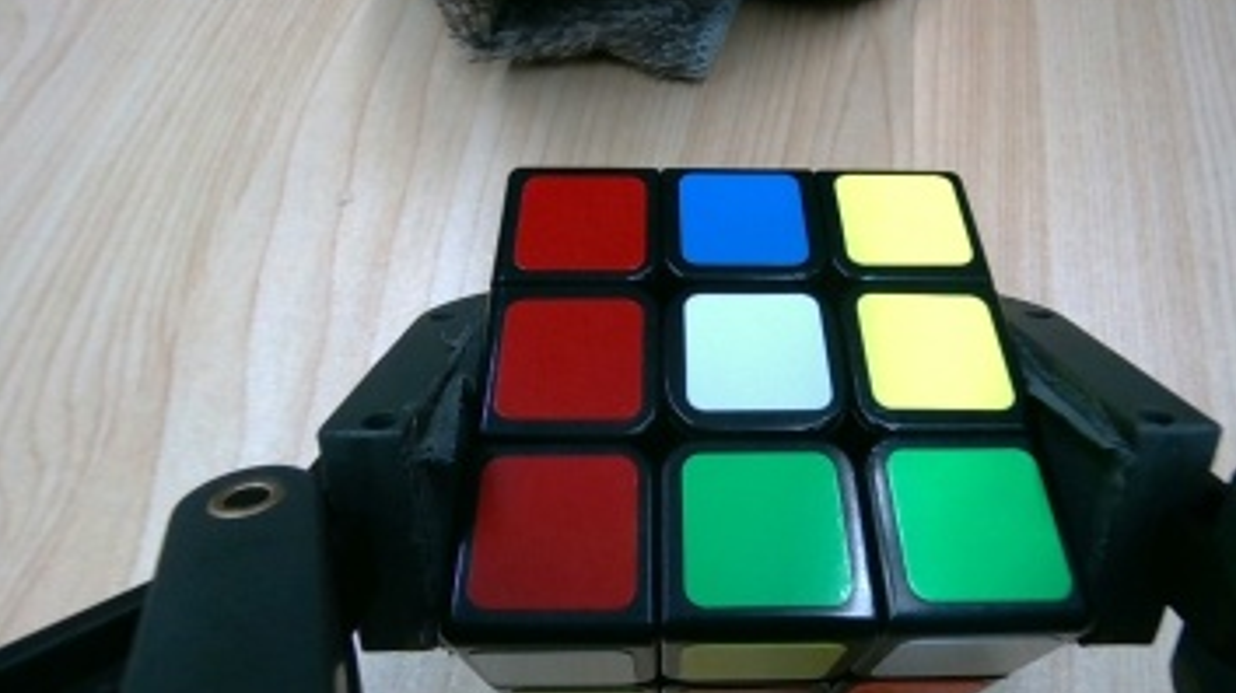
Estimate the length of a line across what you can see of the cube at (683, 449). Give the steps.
Real size ≈ 5.8 cm
Edges: (474, 449), (1034, 449)
Size in pixels = 1034 − 474 = 560 px
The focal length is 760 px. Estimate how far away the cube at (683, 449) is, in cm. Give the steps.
Depth = focal length × real size / size in pixels = 760 × 5.8 / 560 = 7.9 cm
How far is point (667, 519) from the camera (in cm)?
7.4
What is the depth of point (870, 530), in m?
0.073
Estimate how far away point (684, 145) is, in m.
0.173
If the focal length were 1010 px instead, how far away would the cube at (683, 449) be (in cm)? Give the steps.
Depth = focal length × real size / size in pixels = 1010 × 5.8 / 560 = 10.5 cm
